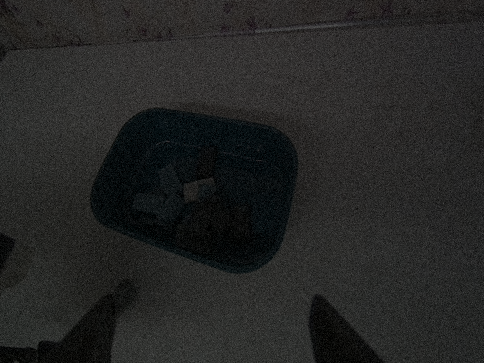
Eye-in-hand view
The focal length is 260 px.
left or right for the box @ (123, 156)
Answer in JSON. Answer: {"result": "left"}
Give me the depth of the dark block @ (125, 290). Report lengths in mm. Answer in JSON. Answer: {"result_mm": 331}
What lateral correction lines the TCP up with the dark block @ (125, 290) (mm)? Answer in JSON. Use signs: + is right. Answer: {"right_mm": -106}
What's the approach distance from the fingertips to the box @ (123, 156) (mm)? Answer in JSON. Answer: {"result_mm": 284}
